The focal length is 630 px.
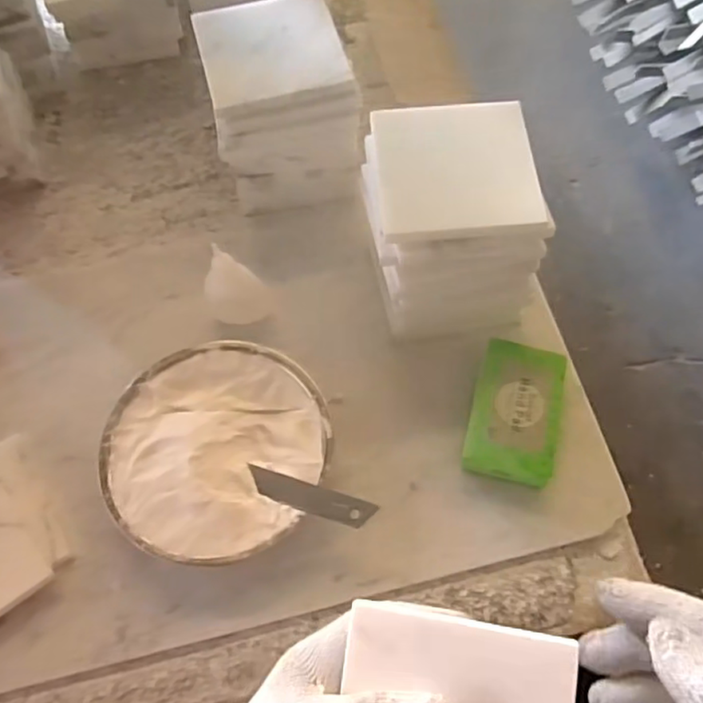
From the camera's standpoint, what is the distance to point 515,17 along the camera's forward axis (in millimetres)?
1976

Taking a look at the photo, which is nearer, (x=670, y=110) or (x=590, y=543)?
(x=590, y=543)

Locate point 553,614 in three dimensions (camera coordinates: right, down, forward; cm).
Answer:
(13.5, 17.6, 40.8)

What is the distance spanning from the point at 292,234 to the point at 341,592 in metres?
0.297

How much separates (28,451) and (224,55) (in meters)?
0.319

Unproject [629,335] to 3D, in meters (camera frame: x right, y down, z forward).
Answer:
(0.666, -0.035, 1.493)

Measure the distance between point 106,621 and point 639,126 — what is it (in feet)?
5.185

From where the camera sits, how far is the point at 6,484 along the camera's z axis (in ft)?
1.445

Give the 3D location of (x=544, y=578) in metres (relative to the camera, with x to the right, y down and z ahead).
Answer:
(0.131, 0.154, 0.416)

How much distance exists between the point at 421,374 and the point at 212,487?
6.87 inches

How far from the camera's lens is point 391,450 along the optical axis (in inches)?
17.97

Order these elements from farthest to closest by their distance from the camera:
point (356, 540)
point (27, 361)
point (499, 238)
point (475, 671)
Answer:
point (27, 361) > point (356, 540) > point (499, 238) > point (475, 671)

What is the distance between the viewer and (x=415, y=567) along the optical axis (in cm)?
42.2

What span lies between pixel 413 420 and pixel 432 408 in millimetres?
17

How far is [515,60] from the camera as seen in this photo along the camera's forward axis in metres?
2.014

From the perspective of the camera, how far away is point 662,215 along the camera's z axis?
60.52 inches

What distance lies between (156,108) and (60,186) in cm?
11.6

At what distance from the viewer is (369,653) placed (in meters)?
0.280

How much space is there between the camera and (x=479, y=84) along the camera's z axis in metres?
2.103

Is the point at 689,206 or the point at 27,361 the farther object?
the point at 689,206

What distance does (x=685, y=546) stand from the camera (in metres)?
1.418

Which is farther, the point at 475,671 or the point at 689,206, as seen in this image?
the point at 689,206

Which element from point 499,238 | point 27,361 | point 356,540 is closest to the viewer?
point 499,238
